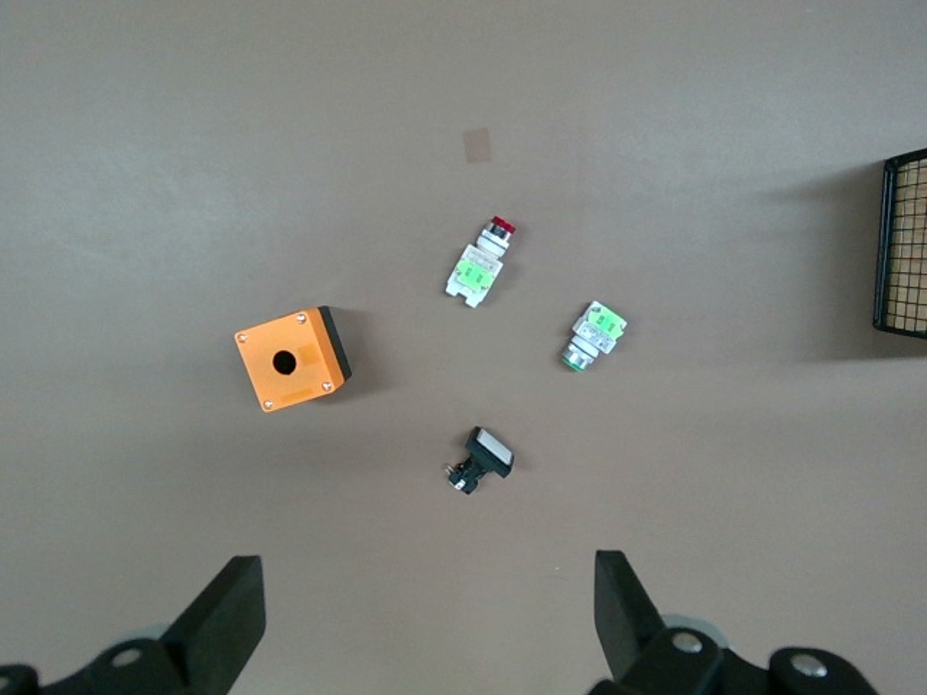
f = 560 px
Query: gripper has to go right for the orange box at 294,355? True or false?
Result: False.
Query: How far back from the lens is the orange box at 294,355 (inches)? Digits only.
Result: 19.3
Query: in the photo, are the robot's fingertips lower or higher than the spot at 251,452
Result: Lower.
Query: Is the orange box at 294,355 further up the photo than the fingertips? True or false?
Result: True.
